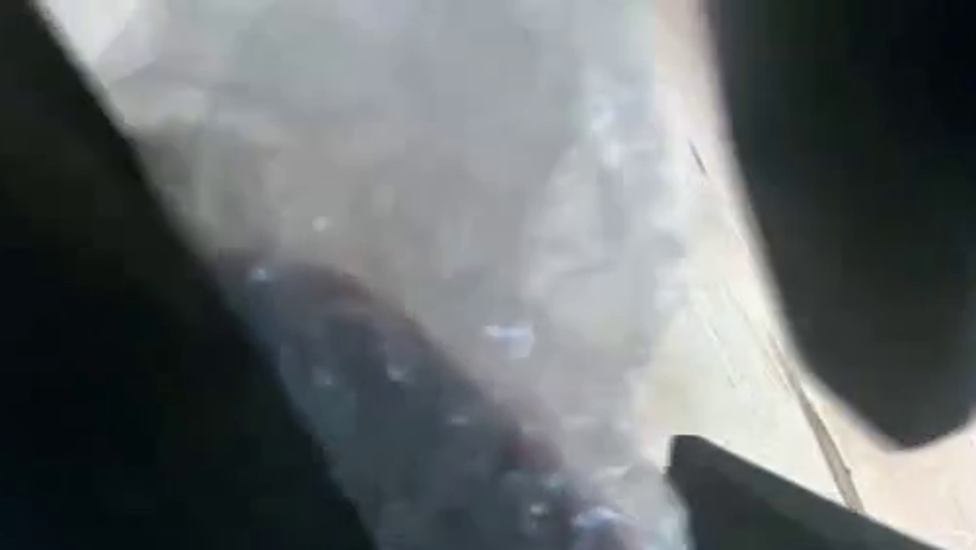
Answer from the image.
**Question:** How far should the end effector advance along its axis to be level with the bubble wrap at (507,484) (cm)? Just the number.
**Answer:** 1.2

